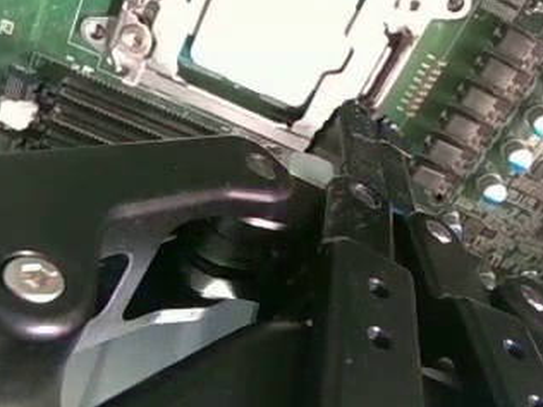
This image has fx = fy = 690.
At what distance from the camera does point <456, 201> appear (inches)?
9.3 inches
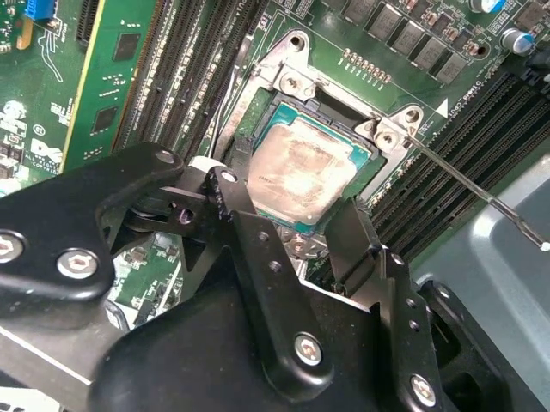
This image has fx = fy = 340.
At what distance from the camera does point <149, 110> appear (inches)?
5.6 inches
